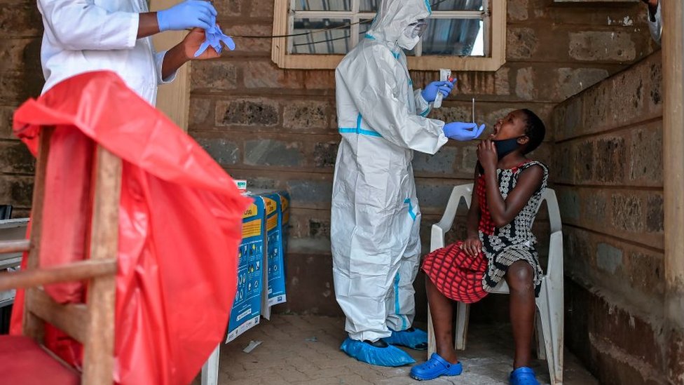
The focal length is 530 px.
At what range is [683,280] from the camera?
171 cm

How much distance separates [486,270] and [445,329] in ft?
1.12

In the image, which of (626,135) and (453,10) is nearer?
(626,135)

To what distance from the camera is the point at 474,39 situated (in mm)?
3340

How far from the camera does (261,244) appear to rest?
2426 mm

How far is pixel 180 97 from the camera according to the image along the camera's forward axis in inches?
133

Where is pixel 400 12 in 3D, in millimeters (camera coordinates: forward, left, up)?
(2658, -296, 910)

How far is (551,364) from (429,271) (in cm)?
64

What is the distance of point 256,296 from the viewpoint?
2422mm

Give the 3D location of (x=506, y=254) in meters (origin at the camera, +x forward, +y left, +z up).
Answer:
(2.25, -0.70, -0.27)

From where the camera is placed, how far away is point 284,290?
118 inches

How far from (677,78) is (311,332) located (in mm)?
2137

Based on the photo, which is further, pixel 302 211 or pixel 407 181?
pixel 302 211

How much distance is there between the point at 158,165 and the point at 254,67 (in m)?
2.51

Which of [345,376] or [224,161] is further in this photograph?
[224,161]

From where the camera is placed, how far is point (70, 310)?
1041mm

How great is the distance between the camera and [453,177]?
3.25 meters

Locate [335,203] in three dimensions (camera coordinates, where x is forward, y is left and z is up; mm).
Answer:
(2705, 34, -58)

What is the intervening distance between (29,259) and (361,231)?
158cm

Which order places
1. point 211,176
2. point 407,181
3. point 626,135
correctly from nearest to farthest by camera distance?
1. point 211,176
2. point 626,135
3. point 407,181

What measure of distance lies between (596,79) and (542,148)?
0.52 metres

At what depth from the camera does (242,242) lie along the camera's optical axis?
2.15m

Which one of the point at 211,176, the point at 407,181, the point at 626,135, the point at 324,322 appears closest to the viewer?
the point at 211,176
